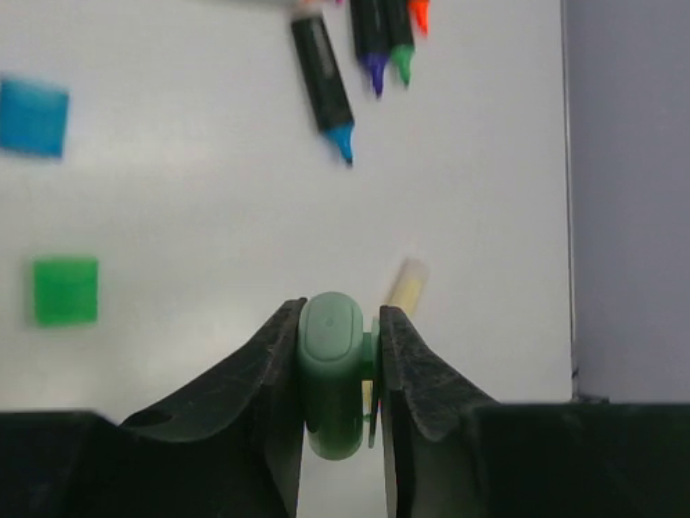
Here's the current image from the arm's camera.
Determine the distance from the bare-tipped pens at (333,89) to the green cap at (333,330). 9.6 inches
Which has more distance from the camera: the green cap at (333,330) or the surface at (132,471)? the green cap at (333,330)
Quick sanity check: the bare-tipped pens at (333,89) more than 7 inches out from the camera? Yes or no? yes
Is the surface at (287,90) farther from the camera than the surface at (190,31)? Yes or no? yes
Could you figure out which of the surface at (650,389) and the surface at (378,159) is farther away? the surface at (650,389)
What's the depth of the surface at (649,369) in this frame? 26.4 inches
